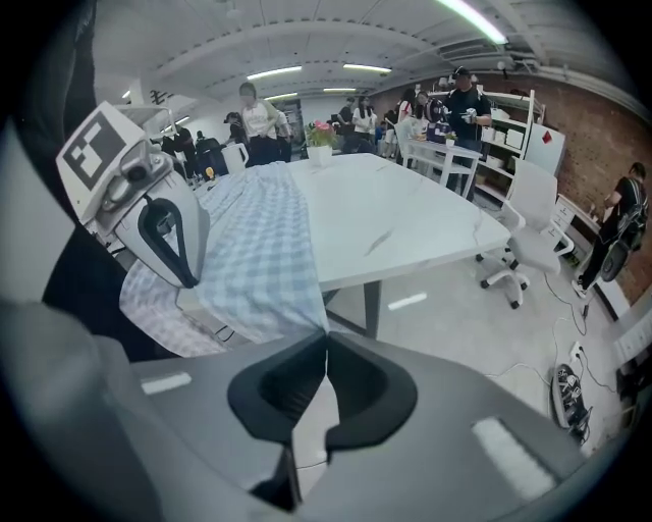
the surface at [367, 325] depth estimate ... 0.66 m
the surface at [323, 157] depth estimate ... 0.49 m
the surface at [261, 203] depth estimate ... 0.28 m
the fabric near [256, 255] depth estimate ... 0.17 m
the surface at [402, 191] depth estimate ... 0.29 m
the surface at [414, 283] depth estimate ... 0.98 m
